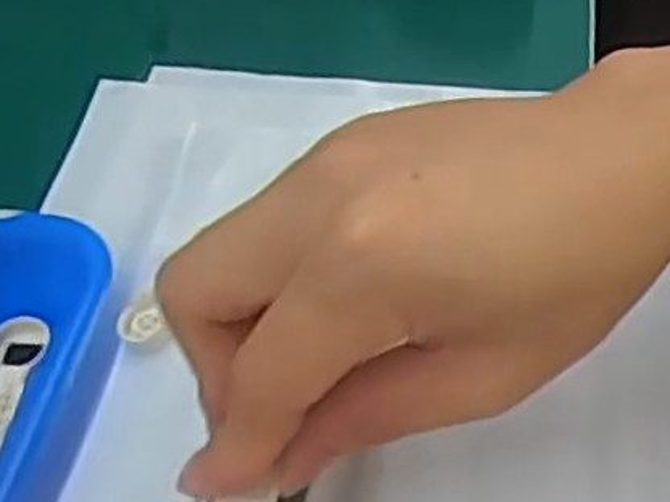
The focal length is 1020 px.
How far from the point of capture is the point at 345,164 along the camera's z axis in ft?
0.712

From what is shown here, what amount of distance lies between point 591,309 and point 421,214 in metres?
0.048

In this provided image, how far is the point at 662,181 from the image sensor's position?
9.02 inches

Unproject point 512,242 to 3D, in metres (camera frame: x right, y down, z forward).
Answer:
(0.037, -0.002, 0.210)

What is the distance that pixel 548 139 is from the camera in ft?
0.740

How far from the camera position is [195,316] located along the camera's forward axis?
234 millimetres

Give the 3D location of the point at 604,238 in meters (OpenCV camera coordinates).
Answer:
(0.059, -0.002, 0.218)

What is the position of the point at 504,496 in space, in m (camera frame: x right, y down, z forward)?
(0.049, 0.070, 0.296)

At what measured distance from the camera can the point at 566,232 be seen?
0.702 feet

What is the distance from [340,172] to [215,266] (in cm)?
3.5

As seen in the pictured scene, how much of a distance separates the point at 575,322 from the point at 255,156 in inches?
7.30

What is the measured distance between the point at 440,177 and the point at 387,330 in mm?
33

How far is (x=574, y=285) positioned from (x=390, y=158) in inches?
1.89

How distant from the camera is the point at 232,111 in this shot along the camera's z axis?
398 millimetres

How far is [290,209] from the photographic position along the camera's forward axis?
0.222m

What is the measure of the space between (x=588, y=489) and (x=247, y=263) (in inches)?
5.12

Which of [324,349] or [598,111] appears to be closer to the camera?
[324,349]

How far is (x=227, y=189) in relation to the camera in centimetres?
37.3

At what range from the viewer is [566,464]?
0.295 m
